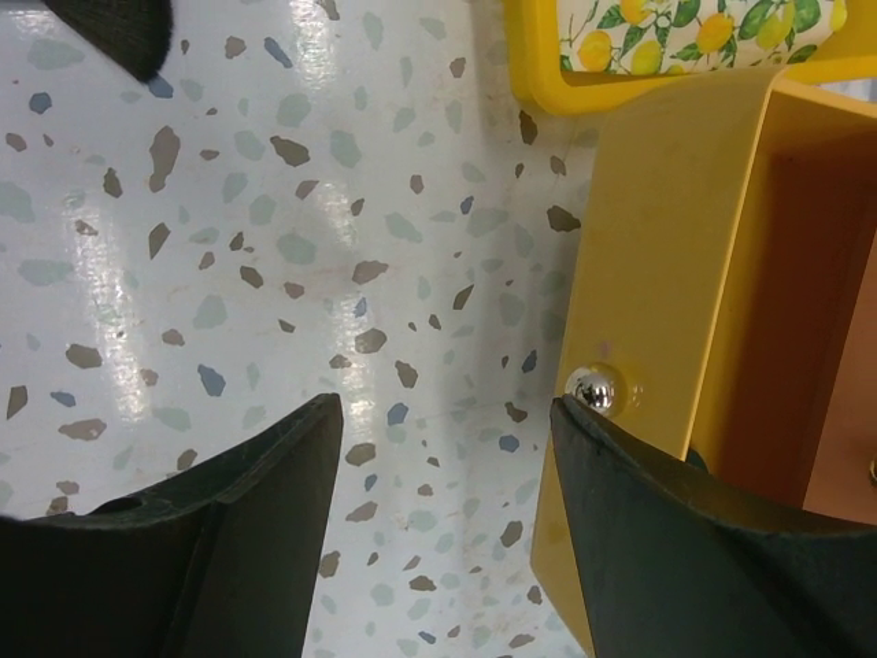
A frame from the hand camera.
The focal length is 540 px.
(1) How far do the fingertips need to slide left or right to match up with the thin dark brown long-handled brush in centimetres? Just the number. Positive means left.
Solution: +14.1
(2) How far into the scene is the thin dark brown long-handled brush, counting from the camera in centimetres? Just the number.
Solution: 23.7
